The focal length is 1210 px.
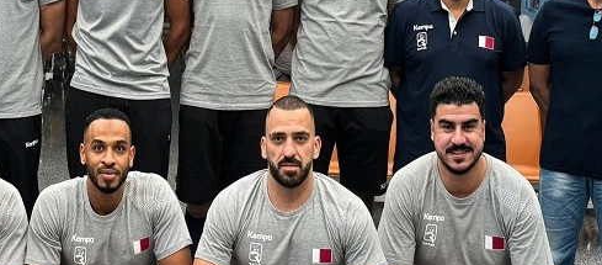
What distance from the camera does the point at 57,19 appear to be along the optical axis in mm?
4597

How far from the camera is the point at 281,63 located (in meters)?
6.94

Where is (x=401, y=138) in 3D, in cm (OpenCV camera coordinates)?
(38, 2, 462)

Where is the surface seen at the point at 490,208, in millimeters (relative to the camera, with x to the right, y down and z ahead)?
(581, 236, 3826)

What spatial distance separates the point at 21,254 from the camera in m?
3.68

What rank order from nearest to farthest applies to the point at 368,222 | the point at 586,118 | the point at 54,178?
the point at 368,222
the point at 586,118
the point at 54,178

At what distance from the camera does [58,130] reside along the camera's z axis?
11.8m

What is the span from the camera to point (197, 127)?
467 cm

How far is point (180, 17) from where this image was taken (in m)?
4.72

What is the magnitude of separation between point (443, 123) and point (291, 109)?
47 cm

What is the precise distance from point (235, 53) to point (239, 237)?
111cm

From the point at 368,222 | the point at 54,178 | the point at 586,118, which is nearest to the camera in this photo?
the point at 368,222

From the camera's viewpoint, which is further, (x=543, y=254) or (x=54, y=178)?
(x=54, y=178)

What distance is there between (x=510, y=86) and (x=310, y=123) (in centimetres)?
135

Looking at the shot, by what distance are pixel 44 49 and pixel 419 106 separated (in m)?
1.46

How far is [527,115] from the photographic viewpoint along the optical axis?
7490 millimetres

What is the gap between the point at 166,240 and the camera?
378 centimetres

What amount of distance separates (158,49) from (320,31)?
2.07 ft

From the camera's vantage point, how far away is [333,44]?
4.68m

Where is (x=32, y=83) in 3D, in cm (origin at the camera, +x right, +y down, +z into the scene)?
(-100, -18, 446)

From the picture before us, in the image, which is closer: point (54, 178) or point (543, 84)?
point (543, 84)

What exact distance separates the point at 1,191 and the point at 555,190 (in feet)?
6.54
